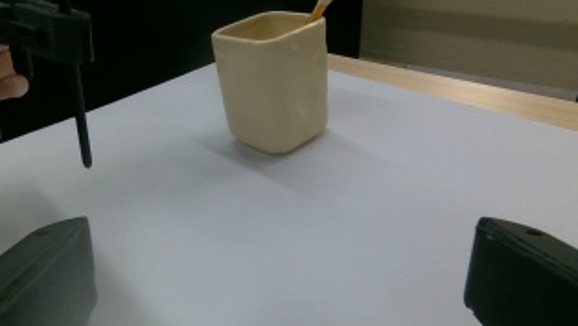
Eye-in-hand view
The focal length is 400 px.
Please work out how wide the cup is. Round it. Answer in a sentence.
I'd put it at 0.10 m.
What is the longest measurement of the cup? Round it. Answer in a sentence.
It measures roughly 0.14 m.
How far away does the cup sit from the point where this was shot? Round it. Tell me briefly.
0.33 m.
